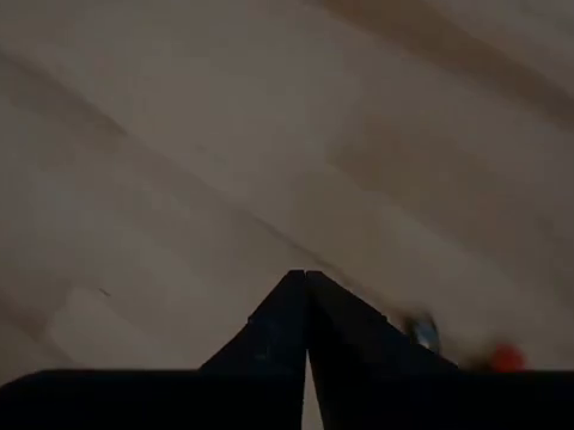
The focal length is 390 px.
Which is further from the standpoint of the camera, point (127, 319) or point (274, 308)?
point (127, 319)

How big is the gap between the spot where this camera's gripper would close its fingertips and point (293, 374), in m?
0.076

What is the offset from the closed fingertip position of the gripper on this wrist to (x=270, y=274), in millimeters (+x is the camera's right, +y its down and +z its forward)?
(-15, 14, 106)

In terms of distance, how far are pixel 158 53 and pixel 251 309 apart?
153mm

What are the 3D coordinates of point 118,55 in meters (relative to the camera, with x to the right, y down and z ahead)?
(-0.095, -0.090, 0.214)

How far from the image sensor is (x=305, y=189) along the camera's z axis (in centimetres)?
21.1

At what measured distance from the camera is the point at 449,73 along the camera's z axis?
201 millimetres

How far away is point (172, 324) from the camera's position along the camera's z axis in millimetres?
222

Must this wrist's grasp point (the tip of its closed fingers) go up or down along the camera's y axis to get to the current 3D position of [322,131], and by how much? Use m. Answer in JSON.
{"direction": "up", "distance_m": 0.064}

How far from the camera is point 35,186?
223 millimetres

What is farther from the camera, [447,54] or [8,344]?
[8,344]

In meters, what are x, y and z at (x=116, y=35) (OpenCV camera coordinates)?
(-0.096, -0.102, 0.213)

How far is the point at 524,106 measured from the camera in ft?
0.653

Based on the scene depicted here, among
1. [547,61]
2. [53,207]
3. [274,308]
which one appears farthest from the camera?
[53,207]

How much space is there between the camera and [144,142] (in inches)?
8.51

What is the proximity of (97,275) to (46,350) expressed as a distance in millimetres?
61

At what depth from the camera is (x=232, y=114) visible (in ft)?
0.692

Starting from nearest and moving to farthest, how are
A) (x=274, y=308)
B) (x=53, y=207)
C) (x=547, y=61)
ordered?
(x=274, y=308)
(x=547, y=61)
(x=53, y=207)

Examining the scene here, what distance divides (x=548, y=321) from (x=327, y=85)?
6.66 inches

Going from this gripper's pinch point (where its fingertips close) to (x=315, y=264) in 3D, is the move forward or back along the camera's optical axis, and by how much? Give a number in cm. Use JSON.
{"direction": "forward", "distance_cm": 10.4}

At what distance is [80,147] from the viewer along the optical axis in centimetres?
21.9

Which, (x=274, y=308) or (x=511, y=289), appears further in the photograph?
(x=511, y=289)

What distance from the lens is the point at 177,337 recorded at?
223 mm

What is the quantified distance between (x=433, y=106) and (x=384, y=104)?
0.025 meters

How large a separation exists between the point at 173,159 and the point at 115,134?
0.038 meters

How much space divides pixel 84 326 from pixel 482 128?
0.822 ft

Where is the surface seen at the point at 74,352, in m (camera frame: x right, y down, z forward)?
(-0.130, 0.085, 0.229)
